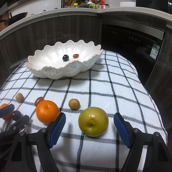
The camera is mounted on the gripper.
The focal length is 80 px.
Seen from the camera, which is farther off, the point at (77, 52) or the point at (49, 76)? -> point at (77, 52)
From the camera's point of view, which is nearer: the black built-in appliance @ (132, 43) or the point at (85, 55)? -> point at (85, 55)
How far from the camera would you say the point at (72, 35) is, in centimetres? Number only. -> 65.5
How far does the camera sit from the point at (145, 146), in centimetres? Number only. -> 8.5
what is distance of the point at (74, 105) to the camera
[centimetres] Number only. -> 15.6
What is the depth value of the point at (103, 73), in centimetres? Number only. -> 26.4
